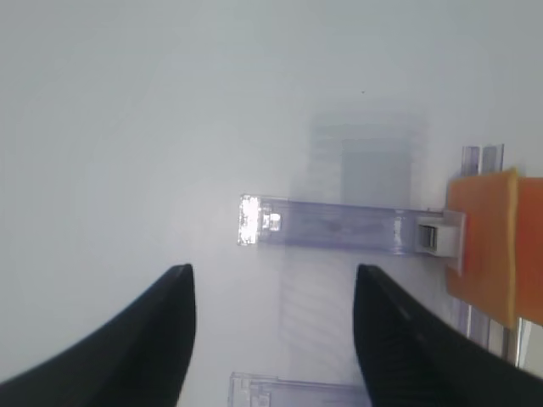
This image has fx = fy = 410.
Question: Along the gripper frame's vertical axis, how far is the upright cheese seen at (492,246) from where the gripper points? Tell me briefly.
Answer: You'd move 48 mm down.

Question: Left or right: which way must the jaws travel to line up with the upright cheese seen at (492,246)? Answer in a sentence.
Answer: To line up with the upright cheese seen at (492,246), the gripper must shift right.

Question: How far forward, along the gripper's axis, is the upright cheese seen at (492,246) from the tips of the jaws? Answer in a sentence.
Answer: The approach depth from the fingertips to the upright cheese seen at (492,246) is about 103 mm.

